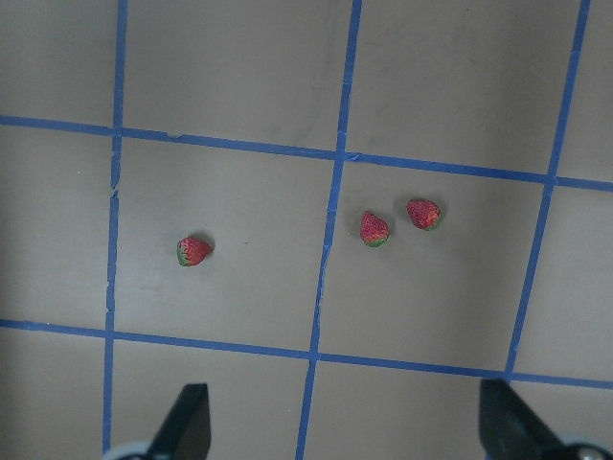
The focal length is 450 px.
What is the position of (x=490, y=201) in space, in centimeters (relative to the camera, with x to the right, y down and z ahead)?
(20.4, -3.3, 49.6)

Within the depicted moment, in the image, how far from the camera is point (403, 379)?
1.748ft

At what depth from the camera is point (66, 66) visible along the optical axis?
470 millimetres

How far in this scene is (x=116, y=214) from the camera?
0.497m

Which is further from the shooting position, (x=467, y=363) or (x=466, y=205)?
(x=467, y=363)

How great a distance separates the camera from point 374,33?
0.465m

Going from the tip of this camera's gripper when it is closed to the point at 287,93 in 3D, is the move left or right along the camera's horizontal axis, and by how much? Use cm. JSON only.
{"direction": "left", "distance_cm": 3.4}

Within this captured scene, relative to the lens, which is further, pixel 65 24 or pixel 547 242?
pixel 547 242

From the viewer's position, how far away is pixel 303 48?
0.467 meters

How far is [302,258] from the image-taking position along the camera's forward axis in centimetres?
50.7

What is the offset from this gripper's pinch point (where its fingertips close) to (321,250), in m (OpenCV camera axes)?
(0.003, -0.036, 0.345)

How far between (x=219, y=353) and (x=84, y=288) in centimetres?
17.2

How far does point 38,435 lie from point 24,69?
43.2cm

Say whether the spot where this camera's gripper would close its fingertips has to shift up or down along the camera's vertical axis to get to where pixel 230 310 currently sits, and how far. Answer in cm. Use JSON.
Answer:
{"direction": "down", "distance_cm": 3.3}

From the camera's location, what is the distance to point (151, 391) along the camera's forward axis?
0.535 metres

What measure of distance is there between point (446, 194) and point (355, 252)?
0.120 m

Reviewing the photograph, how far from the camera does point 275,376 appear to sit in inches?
20.94

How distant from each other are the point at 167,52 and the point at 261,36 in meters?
0.101

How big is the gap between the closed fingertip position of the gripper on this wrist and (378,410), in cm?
41.8

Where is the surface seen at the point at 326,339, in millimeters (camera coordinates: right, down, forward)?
(22, 127, 524)

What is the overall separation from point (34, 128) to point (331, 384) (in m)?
0.443

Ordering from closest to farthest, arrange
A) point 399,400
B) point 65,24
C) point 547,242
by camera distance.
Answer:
point 65,24 < point 547,242 < point 399,400

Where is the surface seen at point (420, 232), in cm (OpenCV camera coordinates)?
(12.8, 0.1, 50.2)

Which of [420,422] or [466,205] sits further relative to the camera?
[420,422]

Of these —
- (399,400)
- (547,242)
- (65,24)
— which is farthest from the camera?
(399,400)

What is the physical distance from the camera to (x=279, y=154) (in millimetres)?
487

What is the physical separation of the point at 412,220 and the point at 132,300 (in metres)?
0.333
